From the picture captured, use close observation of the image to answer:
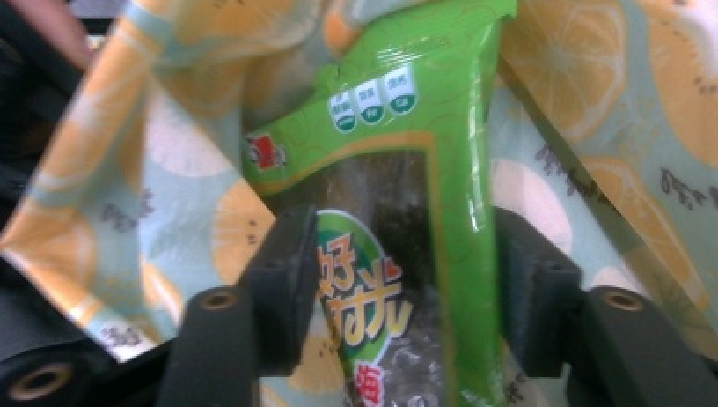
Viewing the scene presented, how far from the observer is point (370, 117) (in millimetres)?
111

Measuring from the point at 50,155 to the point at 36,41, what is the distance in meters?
0.046

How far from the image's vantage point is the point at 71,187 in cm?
10.0

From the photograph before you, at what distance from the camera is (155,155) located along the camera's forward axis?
0.333ft

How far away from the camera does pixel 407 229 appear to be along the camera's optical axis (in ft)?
0.347

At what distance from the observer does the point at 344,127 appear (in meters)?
0.117

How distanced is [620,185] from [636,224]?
0.037 feet

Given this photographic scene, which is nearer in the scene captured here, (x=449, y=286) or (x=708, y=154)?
(x=708, y=154)

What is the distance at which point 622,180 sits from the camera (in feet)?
0.324

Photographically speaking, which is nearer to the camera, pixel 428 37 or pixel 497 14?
pixel 497 14

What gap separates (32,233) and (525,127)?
5.83 inches

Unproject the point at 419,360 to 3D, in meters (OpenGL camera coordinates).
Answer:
(0.017, -0.044, -0.106)

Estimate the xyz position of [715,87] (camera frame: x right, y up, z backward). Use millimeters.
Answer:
(67, 22, -72)

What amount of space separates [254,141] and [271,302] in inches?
3.14

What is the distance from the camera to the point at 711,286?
0.290 ft

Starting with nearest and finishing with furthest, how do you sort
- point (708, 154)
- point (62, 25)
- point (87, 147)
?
point (708, 154)
point (87, 147)
point (62, 25)

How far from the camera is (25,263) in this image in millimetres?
101
